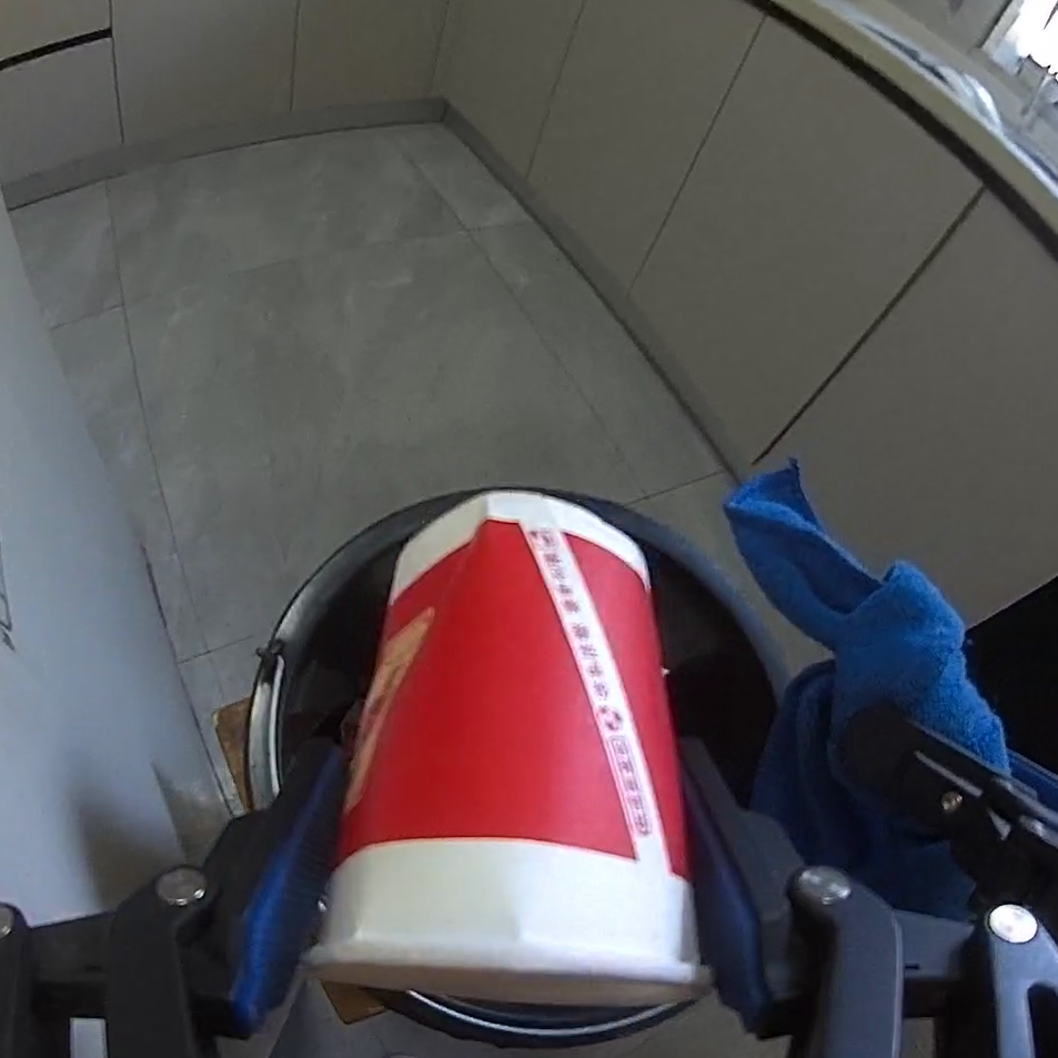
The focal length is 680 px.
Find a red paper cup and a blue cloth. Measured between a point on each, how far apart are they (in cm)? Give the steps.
Red paper cup: pixel (514, 859), depth: about 7.5 cm
Blue cloth: pixel (890, 633), depth: about 13.9 cm
Offset across the image: about 9.2 cm
Depth offset = 13.9 - 7.5 = 6.4 cm
Straight-line distance = sqrt(offset across the image^2 + depth offset^2) = sqrt(9.2^2 + 6.4^2) = 11.2 cm
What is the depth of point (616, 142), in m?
1.102
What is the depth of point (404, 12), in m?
1.240
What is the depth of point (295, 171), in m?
1.402
